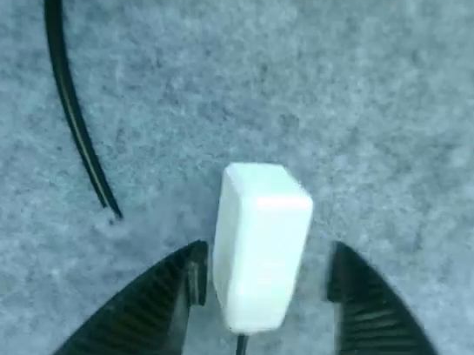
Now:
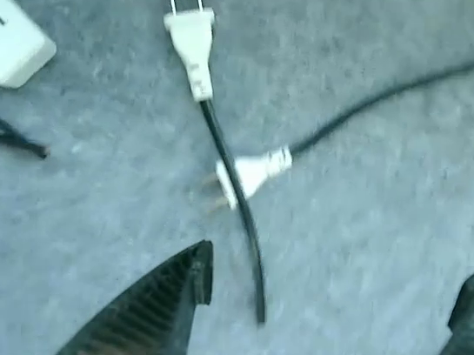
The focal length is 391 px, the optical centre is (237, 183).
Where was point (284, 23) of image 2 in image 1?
out of view
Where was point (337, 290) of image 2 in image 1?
out of view
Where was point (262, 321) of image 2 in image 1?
out of view
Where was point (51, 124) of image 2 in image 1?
out of view
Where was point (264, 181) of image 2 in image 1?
out of view
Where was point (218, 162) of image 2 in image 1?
out of view
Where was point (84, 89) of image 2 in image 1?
out of view
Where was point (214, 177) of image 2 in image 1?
out of view
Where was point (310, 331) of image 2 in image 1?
out of view
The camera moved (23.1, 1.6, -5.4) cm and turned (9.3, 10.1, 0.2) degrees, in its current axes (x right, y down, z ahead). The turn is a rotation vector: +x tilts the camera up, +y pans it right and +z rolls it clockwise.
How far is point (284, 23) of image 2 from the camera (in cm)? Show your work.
In image 1: out of view, so can't triangulate
Depth ≈ 20.1 cm
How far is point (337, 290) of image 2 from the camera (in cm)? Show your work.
In image 1: out of view, so can't triangulate
Depth ≈ 22.7 cm
